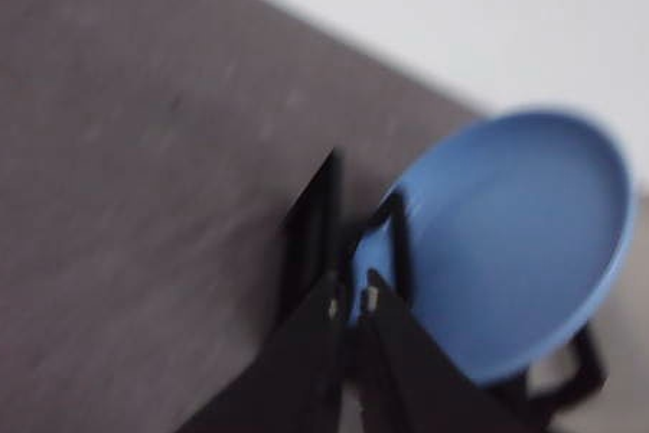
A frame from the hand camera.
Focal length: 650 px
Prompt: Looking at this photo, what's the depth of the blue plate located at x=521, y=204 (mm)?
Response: 426 mm

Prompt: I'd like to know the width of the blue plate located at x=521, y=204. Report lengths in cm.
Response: 15.2 cm

